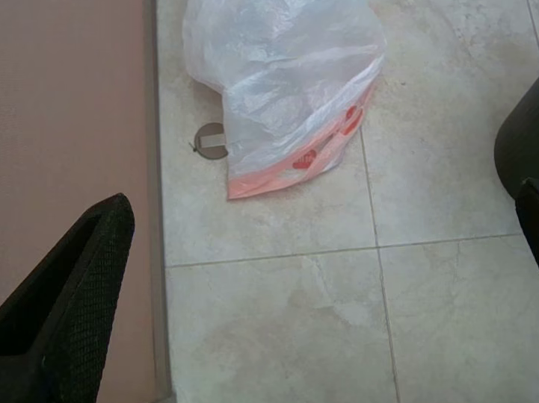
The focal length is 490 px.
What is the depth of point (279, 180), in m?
0.69
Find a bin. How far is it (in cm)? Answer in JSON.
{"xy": [536, 157], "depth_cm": 59.7}
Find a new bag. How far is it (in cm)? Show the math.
Pixel: (278, 60)
Endpoints: (201, 82), (380, 26)
Apparent span = sqrt((380 - 201)^2 + (82 - 26)^2) = 188 px
Actual span ≈ 26.4 cm
Distance from the camera = focal length * actual span / apparent span = 490 * 26.4 / 188 = 68.8 cm
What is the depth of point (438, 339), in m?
0.66
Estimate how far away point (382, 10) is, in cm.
79.8
